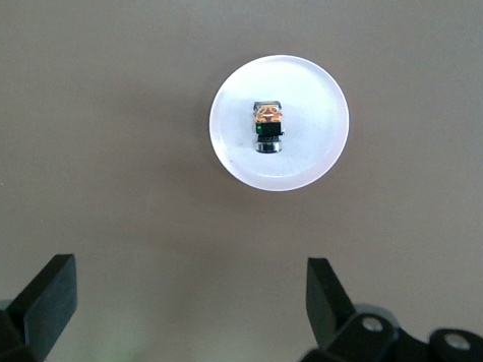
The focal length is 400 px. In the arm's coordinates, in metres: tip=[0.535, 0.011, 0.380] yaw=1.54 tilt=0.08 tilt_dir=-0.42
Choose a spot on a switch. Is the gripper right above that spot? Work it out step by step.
Switch: pixel (268, 125)
Spot straight below the gripper: (218, 115)
Offset right in the image ≈ 0.066 m
Offset up in the image ≈ -0.010 m
Image right, in the arm's axes = (cos(yaw), sin(yaw)) = (cos(1.54), sin(1.54)) = (0.031, 1.000)
Image up, in the arm's axes = (-sin(yaw), cos(yaw)) = (-1.000, 0.031)
Move = offset right × image right + offset up × image up = 0.066 × (0.031, 1.000) + (-0.010) × (-1.000, 0.031) = (0.012, 0.066) m
New position = tip + move = (0.535, 0.011) + (0.012, 0.066) = (0.547, 0.077) m
Length of the move = √(0.012² + 0.066²) = 0.067 m
Lined up (within 0.02 m)? 0.067 ≥ 0.02, so no
